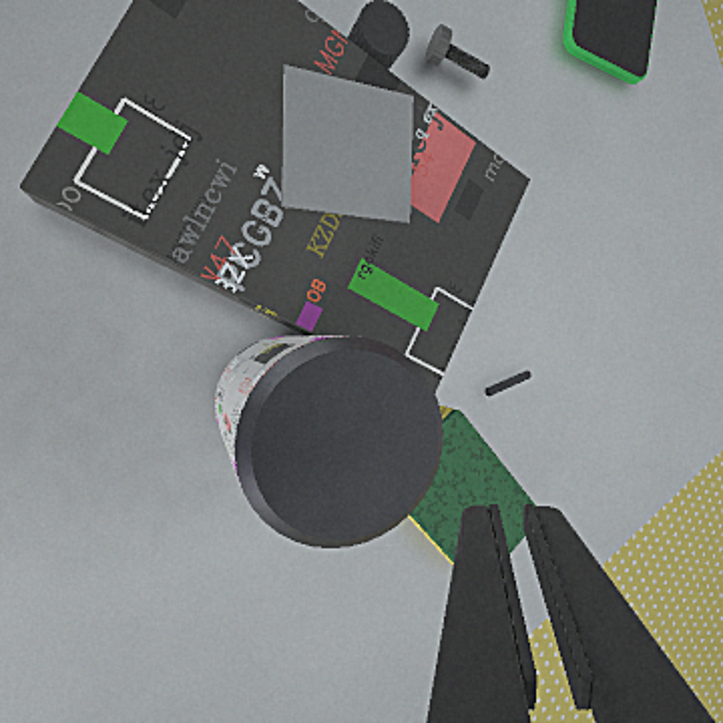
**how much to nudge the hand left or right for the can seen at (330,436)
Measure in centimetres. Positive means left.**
+4.4

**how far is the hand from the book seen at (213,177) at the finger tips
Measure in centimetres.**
20.5

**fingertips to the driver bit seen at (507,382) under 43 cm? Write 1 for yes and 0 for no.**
1

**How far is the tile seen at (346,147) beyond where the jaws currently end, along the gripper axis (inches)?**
7.3

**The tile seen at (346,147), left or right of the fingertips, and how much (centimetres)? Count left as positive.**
+5.5

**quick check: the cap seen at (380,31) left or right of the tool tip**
left

